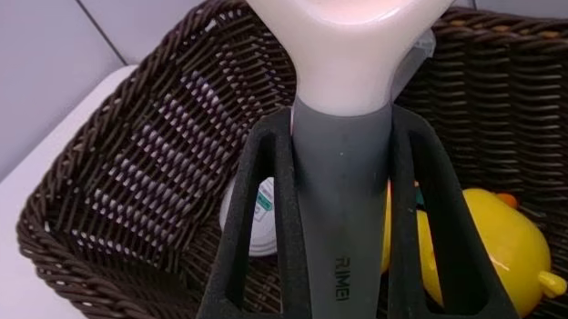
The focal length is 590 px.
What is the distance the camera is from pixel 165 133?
366mm

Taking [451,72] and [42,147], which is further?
[42,147]

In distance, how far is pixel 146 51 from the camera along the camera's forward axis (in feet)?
1.827

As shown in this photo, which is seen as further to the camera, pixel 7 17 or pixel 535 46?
pixel 7 17

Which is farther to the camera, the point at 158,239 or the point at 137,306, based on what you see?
the point at 158,239

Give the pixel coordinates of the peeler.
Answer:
(346, 43)

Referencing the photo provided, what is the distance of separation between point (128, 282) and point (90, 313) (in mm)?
48

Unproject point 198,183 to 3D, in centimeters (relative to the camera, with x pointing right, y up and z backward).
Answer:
(-5.5, -1.5, -38.3)

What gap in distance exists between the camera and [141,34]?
1.752 ft

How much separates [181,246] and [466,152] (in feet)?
0.592

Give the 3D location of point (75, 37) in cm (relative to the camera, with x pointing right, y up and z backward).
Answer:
(-20.0, 11.7, -56.2)

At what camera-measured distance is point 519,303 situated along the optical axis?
0.240m

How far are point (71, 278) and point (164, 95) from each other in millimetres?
136

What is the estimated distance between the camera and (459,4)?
0.881 feet

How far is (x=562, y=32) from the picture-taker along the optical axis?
231 mm

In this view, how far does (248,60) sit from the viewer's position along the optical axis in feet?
1.251

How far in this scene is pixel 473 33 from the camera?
252 mm

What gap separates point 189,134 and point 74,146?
75 millimetres
